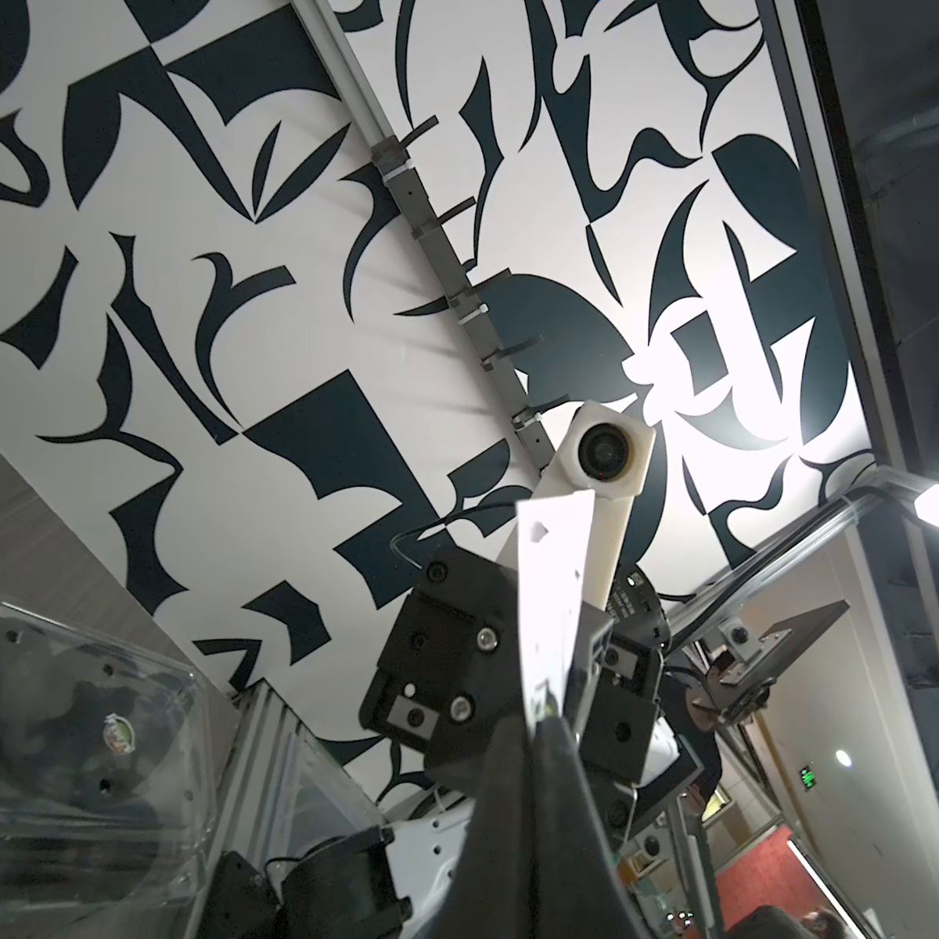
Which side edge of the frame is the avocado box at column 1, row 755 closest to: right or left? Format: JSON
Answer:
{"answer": "left"}
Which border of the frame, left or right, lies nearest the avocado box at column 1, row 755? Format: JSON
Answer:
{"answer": "left"}
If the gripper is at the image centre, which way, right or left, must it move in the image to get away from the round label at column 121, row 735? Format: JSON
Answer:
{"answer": "right"}
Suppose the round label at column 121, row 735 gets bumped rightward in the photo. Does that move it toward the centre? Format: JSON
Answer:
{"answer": "yes"}
